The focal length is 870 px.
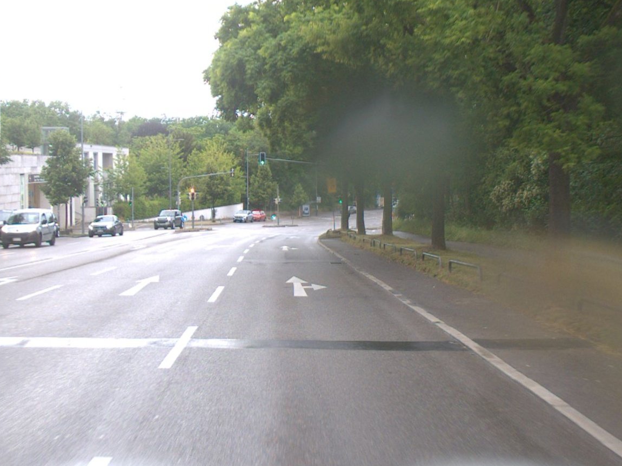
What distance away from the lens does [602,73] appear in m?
14.6

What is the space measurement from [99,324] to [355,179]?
39.8 meters

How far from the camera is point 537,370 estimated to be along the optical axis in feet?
29.1

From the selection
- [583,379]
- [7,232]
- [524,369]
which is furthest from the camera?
[7,232]

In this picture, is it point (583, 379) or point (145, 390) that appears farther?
point (583, 379)

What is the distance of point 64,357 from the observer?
9.42 m

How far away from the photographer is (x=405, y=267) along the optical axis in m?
24.7

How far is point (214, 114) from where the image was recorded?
98.3 feet

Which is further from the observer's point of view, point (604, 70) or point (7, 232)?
point (7, 232)

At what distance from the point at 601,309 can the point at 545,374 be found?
396 centimetres

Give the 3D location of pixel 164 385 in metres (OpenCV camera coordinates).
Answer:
(-1.32, 1.31, 7.89)

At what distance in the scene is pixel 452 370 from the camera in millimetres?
9053

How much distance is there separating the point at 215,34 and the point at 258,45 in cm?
373

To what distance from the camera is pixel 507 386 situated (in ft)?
26.5

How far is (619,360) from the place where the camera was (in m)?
9.32

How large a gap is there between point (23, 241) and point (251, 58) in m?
23.2

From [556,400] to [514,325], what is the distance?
15.4 ft

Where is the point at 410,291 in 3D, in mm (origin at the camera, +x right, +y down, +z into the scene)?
(1990, 1110, 17611)

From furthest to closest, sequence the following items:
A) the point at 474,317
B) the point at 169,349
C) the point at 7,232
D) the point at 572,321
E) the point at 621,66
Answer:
the point at 7,232, the point at 621,66, the point at 474,317, the point at 572,321, the point at 169,349

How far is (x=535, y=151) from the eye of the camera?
15481 mm

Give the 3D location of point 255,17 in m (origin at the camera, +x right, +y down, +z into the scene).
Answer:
(-1.63, -6.09, 25.65)

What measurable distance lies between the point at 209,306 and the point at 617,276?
986 centimetres

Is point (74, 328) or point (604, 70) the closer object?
point (74, 328)
